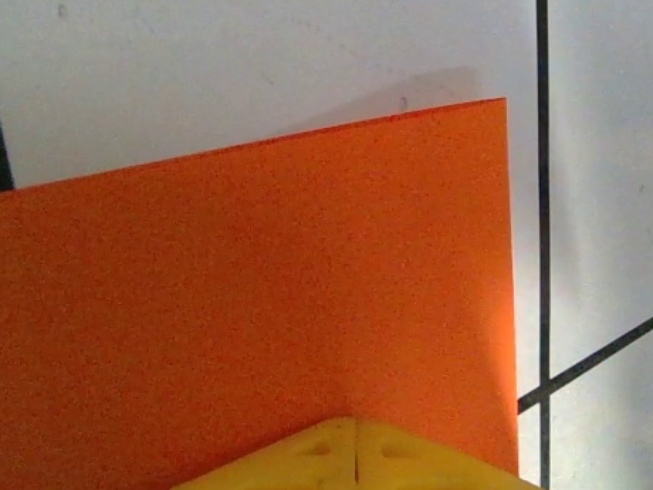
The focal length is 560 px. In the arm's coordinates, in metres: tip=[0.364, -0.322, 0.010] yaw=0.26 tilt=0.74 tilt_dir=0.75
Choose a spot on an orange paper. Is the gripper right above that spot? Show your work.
Orange paper: at (105, 334)
Spot straight below the gripper: (345, 446)
Gap right in the picture ≈ -0.038 m
Gap up in the picture ≈ 0.028 m
Picture right, in the arm's axes = (cos(yaw), sin(yaw)) = (cos(0.26), sin(0.26)) = (0.966, 0.257)
Picture up, in the arm's axes = (-sin(yaw), cos(yaw)) = (-0.257, 0.966)
Move = gap right × picture right + gap up × picture up = -0.038 × (0.966, 0.257) + 0.028 × (-0.257, 0.966) = (-0.044, 0.017) m
New position = tip + move = (0.364, -0.322) + (-0.044, 0.017) = (0.320, -0.305) m
Length of the move = √((-0.044)² + 0.017²) = 0.047 m
Lined up (within 0.02 m)? 0.047 ≥ 0.02, so no
